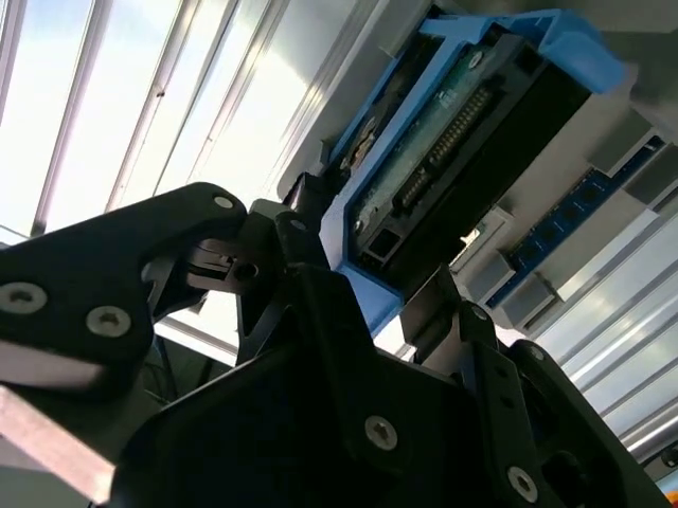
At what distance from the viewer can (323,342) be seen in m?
0.079

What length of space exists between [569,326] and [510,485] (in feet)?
0.992

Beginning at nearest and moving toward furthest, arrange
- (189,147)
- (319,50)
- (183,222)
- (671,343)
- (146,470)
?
(146,470) → (183,222) → (319,50) → (189,147) → (671,343)

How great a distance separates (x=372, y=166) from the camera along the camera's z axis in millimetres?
141

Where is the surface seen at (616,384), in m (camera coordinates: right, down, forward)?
(0.241, 0.116, 0.358)

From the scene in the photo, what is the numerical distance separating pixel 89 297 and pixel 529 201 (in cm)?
25.9

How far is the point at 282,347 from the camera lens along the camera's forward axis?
0.279 ft

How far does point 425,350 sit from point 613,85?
0.268 feet

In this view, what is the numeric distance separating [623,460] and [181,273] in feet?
0.355

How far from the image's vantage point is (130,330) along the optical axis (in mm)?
66

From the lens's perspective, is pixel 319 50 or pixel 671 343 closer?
pixel 319 50

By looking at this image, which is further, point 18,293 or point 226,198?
point 226,198

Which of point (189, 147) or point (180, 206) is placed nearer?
point (180, 206)

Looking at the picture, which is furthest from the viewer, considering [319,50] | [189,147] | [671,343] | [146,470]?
[671,343]

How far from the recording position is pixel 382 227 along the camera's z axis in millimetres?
112

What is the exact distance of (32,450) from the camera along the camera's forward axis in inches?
2.46

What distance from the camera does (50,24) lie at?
0.226m

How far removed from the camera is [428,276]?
4.74 inches

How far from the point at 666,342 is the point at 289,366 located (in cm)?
37.7

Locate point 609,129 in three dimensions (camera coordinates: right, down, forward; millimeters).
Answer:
(159, -71, 243)

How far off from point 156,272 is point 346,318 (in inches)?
1.63

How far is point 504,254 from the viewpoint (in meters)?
0.283

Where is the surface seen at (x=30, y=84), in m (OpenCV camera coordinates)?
(-0.179, -0.097, 0.242)
